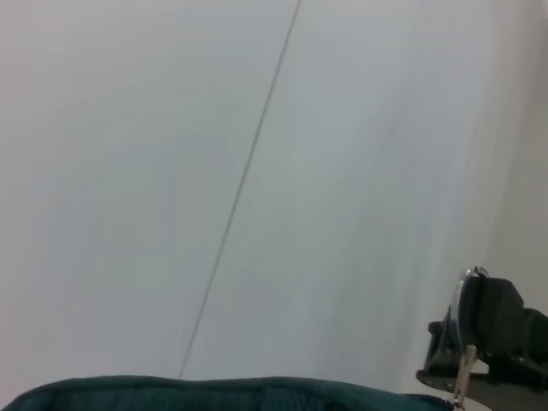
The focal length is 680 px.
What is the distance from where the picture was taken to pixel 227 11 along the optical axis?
0.633 m

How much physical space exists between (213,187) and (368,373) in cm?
55.1

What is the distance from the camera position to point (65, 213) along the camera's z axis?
507 mm

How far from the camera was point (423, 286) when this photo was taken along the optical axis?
1.226 meters

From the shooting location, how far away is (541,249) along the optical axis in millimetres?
1525

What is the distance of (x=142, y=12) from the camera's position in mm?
544

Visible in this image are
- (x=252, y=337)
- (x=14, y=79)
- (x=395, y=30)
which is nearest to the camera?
(x=14, y=79)

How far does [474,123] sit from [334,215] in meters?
0.532

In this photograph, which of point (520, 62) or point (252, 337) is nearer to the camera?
point (252, 337)

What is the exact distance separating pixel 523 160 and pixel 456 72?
509 mm

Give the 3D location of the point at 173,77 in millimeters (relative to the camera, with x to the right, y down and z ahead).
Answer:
(-85, -109, 584)

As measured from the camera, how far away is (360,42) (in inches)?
33.91

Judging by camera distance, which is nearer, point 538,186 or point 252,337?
point 252,337

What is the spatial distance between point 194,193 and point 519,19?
1.023 m

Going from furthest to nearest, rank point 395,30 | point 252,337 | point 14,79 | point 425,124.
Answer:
point 425,124 → point 395,30 → point 252,337 → point 14,79

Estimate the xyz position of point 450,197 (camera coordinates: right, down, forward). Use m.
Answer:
(0.319, -0.014, 1.263)

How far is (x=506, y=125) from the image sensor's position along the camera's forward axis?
1.482 metres

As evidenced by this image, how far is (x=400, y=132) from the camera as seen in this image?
3.322ft

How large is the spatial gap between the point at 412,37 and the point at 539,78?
75.5 centimetres

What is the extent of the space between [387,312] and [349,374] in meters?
0.137

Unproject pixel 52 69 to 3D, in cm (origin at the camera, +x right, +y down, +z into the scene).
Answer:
(-15.5, -9.5, 47.9)

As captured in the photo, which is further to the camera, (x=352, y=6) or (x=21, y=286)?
(x=352, y=6)

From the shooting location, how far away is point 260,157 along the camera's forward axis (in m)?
0.716
